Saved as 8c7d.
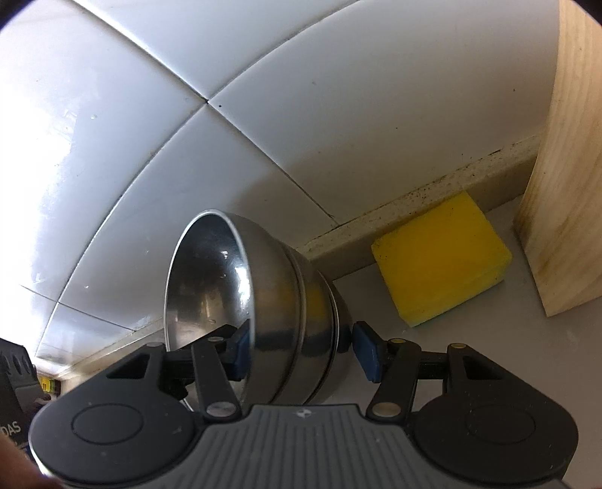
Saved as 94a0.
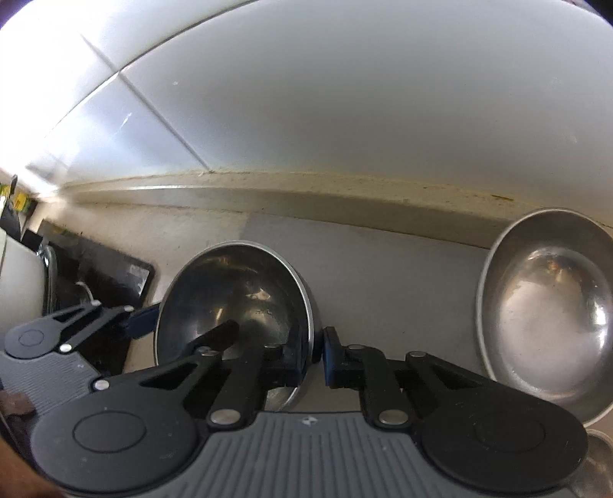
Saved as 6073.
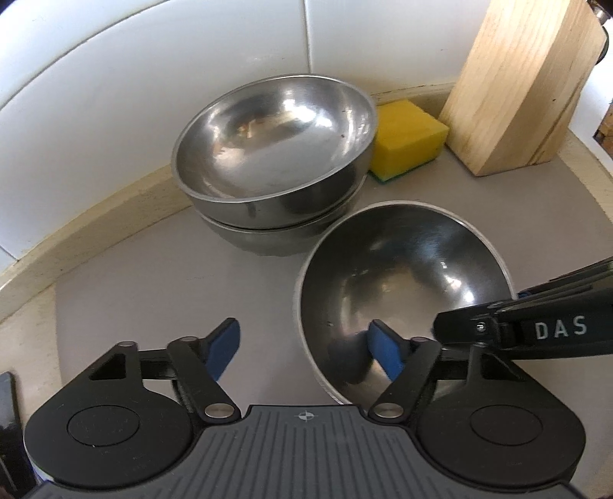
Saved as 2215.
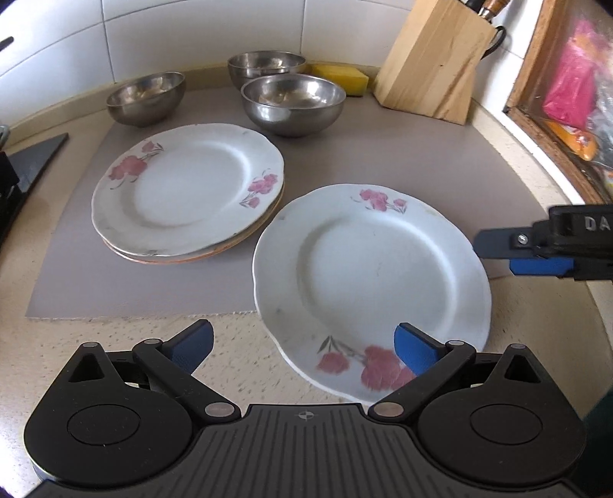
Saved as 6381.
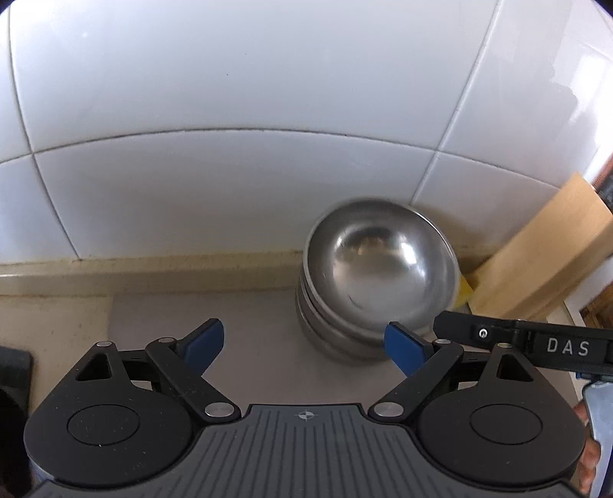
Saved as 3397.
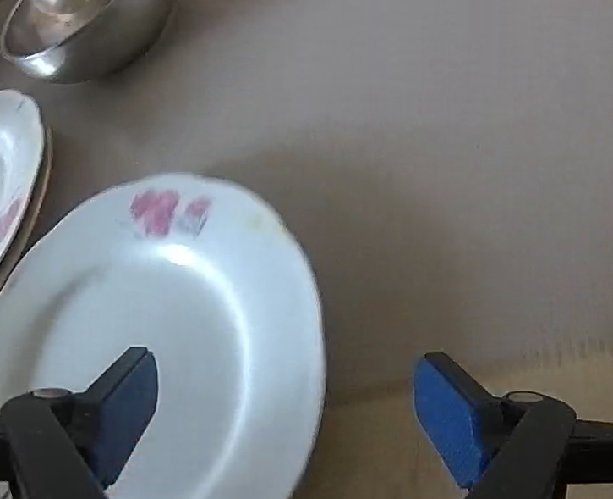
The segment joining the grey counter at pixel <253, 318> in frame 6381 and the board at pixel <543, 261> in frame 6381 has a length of 28.2 cm.
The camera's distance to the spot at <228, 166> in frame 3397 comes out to 26.6 cm.
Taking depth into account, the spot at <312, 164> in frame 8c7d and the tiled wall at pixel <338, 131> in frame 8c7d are 2.6 cm apart.
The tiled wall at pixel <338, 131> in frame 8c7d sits 13.4 cm from the camera.
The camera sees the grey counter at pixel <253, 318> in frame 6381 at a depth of 26.2 cm.
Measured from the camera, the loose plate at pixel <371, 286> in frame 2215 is 19.5 cm away.
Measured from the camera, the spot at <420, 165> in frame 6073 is 22.8 cm away.
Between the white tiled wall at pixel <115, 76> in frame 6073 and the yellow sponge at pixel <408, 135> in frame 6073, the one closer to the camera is the white tiled wall.
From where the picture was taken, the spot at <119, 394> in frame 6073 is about 5.7 cm away.
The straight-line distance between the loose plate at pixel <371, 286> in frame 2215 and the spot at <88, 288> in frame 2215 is 22.5 cm.
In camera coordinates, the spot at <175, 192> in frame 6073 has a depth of 20.6 cm.
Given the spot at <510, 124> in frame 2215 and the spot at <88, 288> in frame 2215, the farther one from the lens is the spot at <510, 124> in frame 2215.
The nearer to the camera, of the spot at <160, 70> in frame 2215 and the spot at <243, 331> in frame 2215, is the spot at <243, 331> in frame 2215.
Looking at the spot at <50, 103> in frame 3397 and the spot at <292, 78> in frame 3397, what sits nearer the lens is the spot at <292, 78> in frame 3397.
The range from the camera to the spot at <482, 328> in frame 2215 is 16.6 cm.
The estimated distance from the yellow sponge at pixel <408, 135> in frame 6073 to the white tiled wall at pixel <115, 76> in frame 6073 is 21.2 cm.
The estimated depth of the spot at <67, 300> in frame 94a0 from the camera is 25.3 cm.
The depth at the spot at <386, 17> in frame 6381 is 12.2 cm.
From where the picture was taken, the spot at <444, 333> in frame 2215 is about 17.1 cm away.
